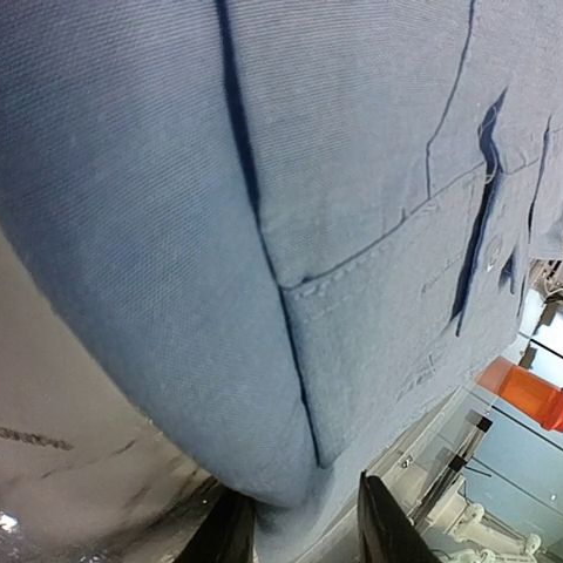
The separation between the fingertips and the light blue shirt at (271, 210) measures 7.6cm.
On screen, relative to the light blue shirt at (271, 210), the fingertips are lower.
